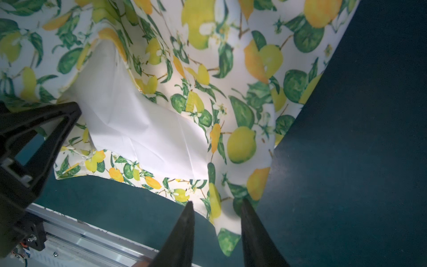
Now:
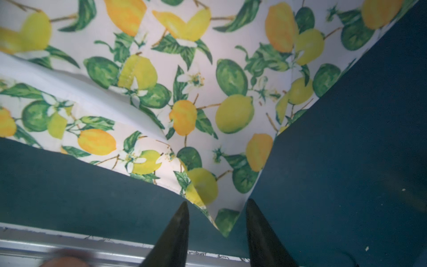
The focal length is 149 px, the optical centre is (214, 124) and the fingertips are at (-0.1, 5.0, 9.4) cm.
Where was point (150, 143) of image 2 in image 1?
[176, 184]
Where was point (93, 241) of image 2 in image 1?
[156, 253]
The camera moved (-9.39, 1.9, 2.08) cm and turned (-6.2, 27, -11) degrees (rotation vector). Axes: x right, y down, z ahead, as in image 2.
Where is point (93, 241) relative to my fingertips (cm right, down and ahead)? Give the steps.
Match in image 1: (156, 253)
Lens distortion: small
Corrected for the turn = (156, 253) rotated by (6.2, -27, 11) degrees = (25, 249)
Parallax in x = 25 - 93 = -68 px
Pixels from centre = 25 - 214 = -189 px
Depth = (focal length * move right - pixels from centre * move ahead) / parallax = (149 * (-9.39) - (-189) * 2.08) / (-68) = (-1399.11 - (-393.12)) / (-68) = -1005.99 / (-68) = 14.8 cm
Right of the camera ~ -12.0 cm
Down from the camera ~ 10.9 cm
From the fingertips = (right, down, depth) - fingertips = (-12.0, 10.9, 14.8) - (-0.1, 5.0, 9.4) = (-11.9, 5.9, 5.4) cm
Would closing now pinch that exact spot? no
